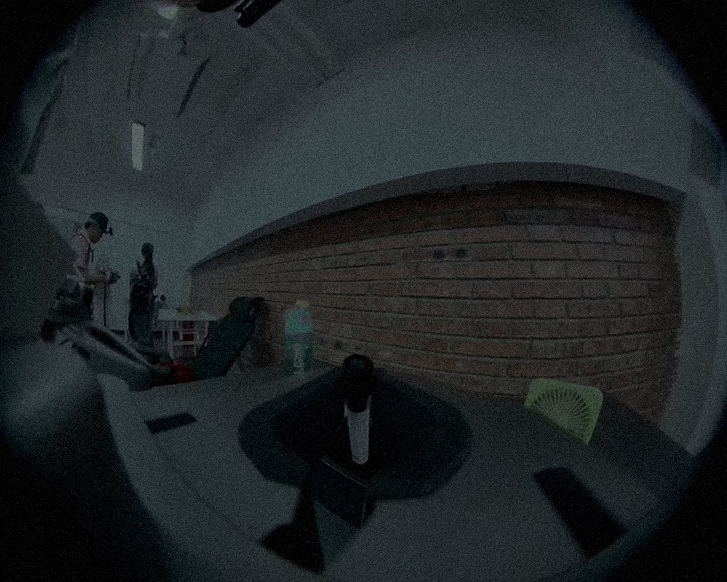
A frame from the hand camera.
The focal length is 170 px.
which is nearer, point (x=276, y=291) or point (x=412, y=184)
point (x=412, y=184)
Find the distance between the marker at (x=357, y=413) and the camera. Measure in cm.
10.6
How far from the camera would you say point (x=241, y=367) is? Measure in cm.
116.6
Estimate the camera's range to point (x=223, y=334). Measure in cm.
87.7
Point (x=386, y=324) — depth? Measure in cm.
61.3
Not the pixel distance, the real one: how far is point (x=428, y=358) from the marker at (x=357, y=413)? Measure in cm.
49.8
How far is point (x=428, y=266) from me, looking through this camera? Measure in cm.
55.9
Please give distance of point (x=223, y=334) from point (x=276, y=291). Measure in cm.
45.1
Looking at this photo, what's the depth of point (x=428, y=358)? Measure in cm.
52.6
